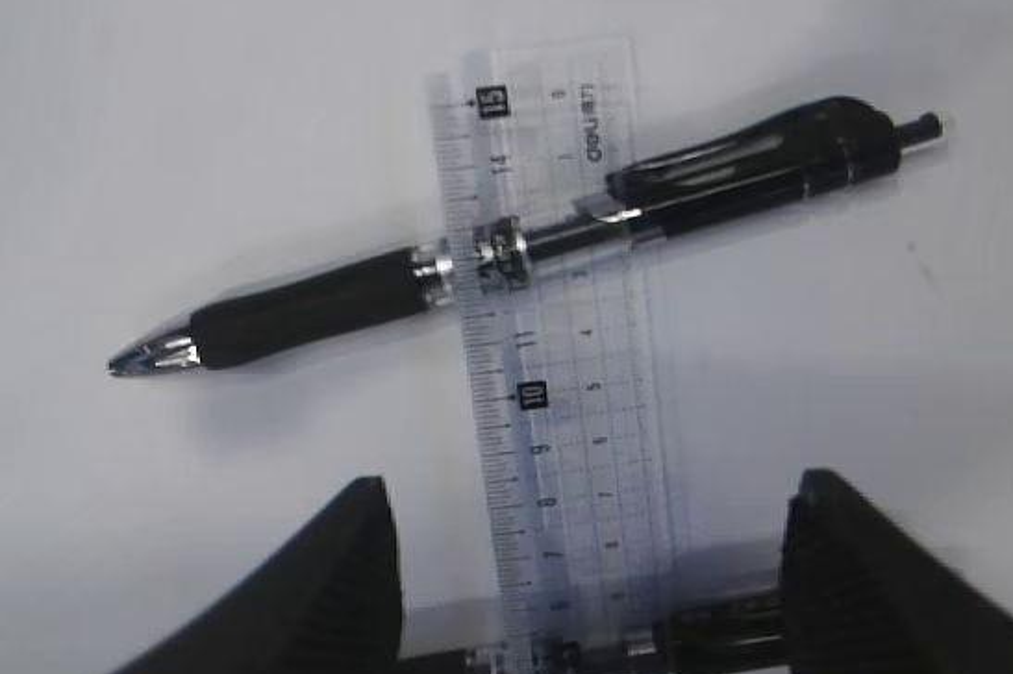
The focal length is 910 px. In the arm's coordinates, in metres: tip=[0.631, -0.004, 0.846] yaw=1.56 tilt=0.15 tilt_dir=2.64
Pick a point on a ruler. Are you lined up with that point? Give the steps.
Ruler: pixel (532, 123)
Going straight down, the gripper lands at: (563, 370)
Error right in the picture ≈ -0.004 m
Error up in the picture ≈ 0.045 m
Picture right, in the arm's axes = (cos(yaw), sin(yaw)) = (cos(1.56), sin(1.56)) = (0.011, 1.000)
Picture up, in the arm's axes = (-sin(yaw), cos(yaw)) = (-1.000, 0.011)
Move = error right · picture right + error up · picture up = -0.004 · (0.011, 1.000) + 0.045 · (-1.000, 0.011) = (-0.045, -0.004) m
Target = tip + move = (0.631, -0.004) + (-0.045, -0.004) = (0.586, -0.008) m
Distance to move = √((-0.045)² + (-0.004)²) = 0.045 m
Lined up (within 0.02 m)? 0.045 ≥ 0.02, so no
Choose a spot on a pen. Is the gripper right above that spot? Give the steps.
Pen: pixel (828, 145)
Going straight down, the gripper lands at: (563, 370)
Error right in the picture ≈ 0.046 m
Error up in the picture ≈ 0.042 m
Picture right, in the arm's axes = (cos(yaw), sin(yaw)) = (cos(1.56), sin(1.56)) = (0.011, 1.000)
Picture up, in the arm's axes = (-sin(yaw), cos(yaw)) = (-1.000, 0.011)
Move = error right · picture right + error up · picture up = 0.046 · (0.011, 1.000) + 0.042 · (-1.000, 0.011) = (-0.041, 0.046) m
Target = tip + move = (0.631, -0.004) + (-0.041, 0.046) = (0.590, 0.042) m
Distance to move = √((-0.041)² + 0.046²) = 0.062 m
Lined up (within 0.02 m)? 0.062 ≥ 0.02, so no
